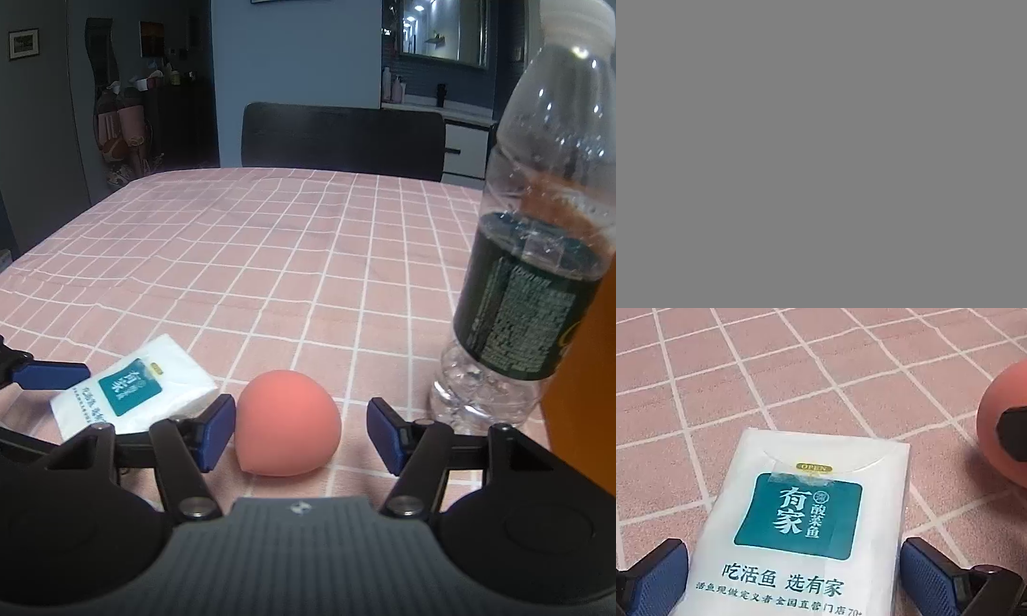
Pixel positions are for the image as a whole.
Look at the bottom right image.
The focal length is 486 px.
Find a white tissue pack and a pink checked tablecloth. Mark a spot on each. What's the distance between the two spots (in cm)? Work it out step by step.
White tissue pack: pixel (800, 557), depth ≈ 13.8 cm
Pink checked tablecloth: pixel (661, 338), depth ≈ 29.8 cm
Gap across the image ≈ 13.1 cm
Depth gap = 29.8 - 13.8 = 16.0 cm
Straight-line distance = √(gap across the image² + depth gap²) = √(13.1² + 16.0²) = 20.7 cm
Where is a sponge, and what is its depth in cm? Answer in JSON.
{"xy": [1007, 391], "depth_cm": 15.6}
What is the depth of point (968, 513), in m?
0.18
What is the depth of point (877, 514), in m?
0.15
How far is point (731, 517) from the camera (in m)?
0.15
